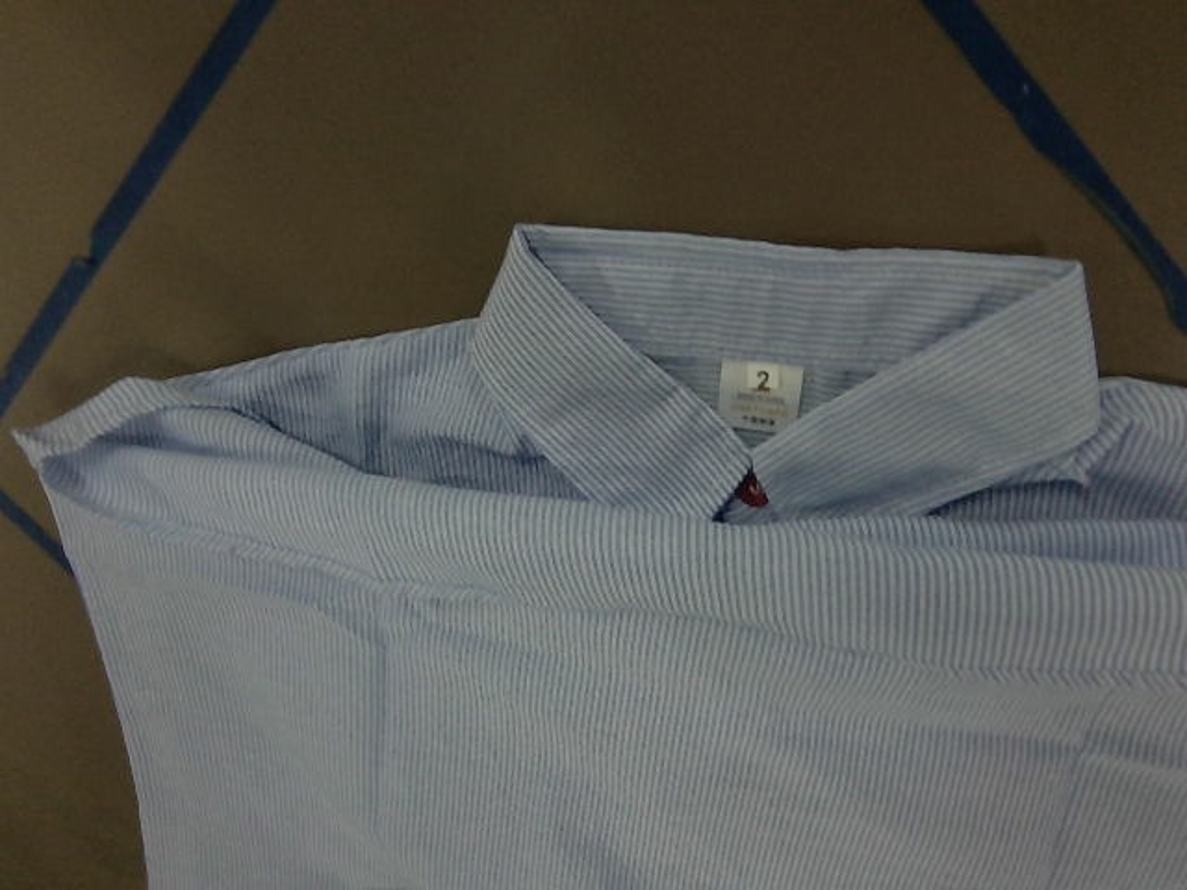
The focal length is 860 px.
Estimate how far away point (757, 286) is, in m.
0.260
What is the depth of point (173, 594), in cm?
35.6
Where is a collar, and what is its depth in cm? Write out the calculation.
Position in the image: (967, 347)
Opposite edges: (775, 510), (793, 247)
Size in the image = sqrt((793 - 775)**2 + (510 - 247)**2) = 264 px
Real size ~ 8.1 cm
Depth = focal length * real size / size in the image = 860 * 8.1 / 264 = 26.4 cm
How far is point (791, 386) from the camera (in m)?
0.265
